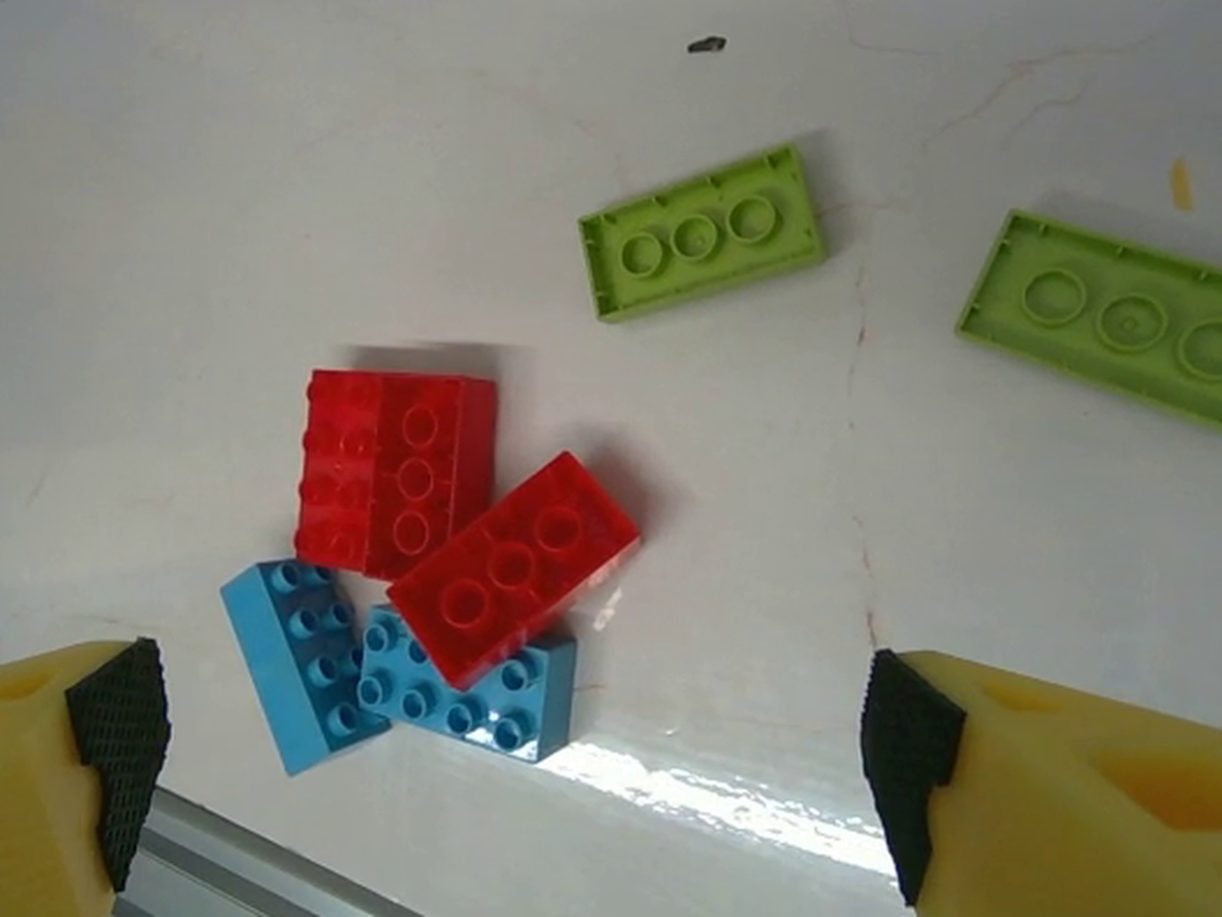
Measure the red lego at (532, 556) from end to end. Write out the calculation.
True size ≈ 6.5 cm
Opposite edges: (421, 643), (609, 497)
Apparent size = √((609 - 421)² + (643 - 497)²) = 238 px
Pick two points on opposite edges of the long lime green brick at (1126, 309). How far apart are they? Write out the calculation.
True size ≈ 3.1 cm
Opposite edges: (1101, 382), (1148, 249)
Apparent size = √((1148 - 1101)² + (382 - 249)²) = 141 px
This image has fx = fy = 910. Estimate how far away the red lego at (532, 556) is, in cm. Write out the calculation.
Depth = focal length · true size / apparent size = 910 · 6.5 / 238 = 24.9 cm
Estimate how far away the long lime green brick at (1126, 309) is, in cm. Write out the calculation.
Depth = focal length · true size / apparent size = 910 · 3.1 / 141 = 20.0 cm
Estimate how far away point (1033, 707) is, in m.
0.08
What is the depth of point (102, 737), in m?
0.08
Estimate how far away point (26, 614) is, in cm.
39.6
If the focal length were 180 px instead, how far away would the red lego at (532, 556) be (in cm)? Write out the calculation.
Depth = focal length · true size / apparent size = 180 · 6.5 / 238 = 4.9 cm
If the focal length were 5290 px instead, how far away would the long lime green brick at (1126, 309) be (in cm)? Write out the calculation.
Depth = focal length · true size / apparent size = 5290 · 3.1 / 141 = 116.3 cm
